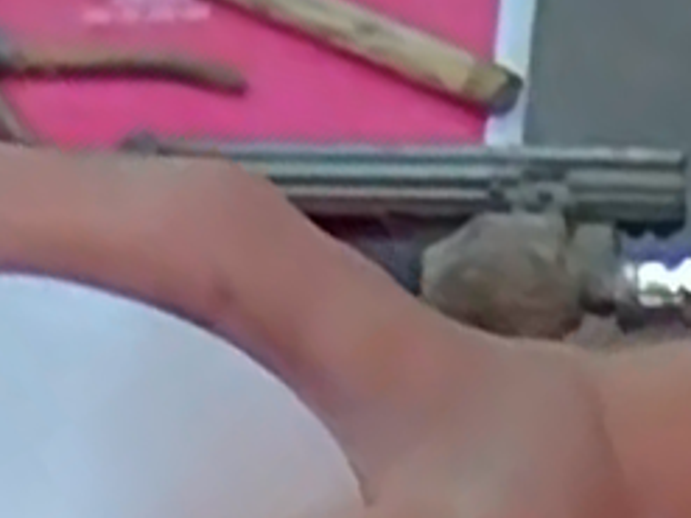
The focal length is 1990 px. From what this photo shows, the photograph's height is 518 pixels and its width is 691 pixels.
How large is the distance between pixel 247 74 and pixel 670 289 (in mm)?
285

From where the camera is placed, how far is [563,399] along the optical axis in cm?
27.7

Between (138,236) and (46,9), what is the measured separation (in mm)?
704

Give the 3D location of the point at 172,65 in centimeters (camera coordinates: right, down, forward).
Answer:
(-7.6, -8.5, 88.1)

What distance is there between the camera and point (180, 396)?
222 millimetres

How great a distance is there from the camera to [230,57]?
2.905 ft

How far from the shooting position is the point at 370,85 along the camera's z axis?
0.829 metres

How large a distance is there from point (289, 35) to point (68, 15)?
0.115 meters

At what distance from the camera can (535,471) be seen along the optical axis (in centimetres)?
25.4

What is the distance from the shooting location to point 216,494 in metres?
0.219

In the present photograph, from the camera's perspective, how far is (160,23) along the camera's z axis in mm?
918

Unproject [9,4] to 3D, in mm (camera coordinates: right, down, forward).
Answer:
(-157, -119, 937)

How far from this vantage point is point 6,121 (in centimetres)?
87.1

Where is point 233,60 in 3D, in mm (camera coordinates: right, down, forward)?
(-49, -87, 878)

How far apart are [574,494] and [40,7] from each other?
0.713 m

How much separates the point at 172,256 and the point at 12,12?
70.3 centimetres

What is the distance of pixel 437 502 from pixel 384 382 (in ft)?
0.074

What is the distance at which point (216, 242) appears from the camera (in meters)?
0.251
